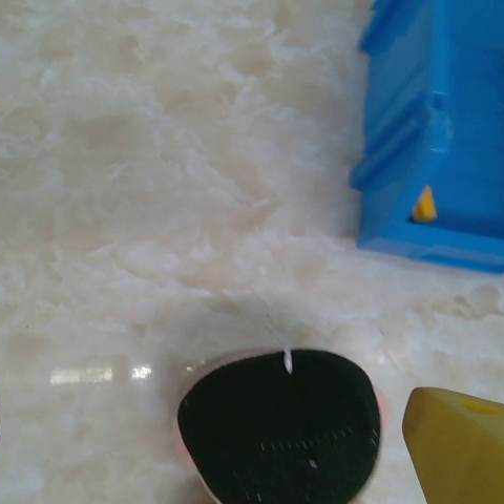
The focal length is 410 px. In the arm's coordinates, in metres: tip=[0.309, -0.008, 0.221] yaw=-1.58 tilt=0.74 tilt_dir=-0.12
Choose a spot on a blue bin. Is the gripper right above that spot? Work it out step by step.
Blue bin: at (480, 158)
Going straight down, the gripper lands at: (169, 385)
Gap right in the image: about 0.262 m
Gap up in the image: about 0.189 m
Image right, in the arm's axes = (cos(yaw), sin(yaw)) = (cos(-1.58), sin(-1.58)) = (-0.009, -1.000)
Image up, in the arm's axes = (-sin(yaw), cos(yaw)) = (1.000, -0.009)
Move = gap right * image right + gap up * image up = 0.262 * (-0.009, -1.000) + 0.189 * (1.000, -0.009) = (0.187, -0.264) m
Target = tip + move = (0.309, -0.008) + (0.187, -0.264) = (0.496, -0.272) m
Distance to move = sqrt(0.187^2 + (-0.264)^2) = 0.324 m
Lined up (within 0.02 m)? 0.324 >= 0.02, so no
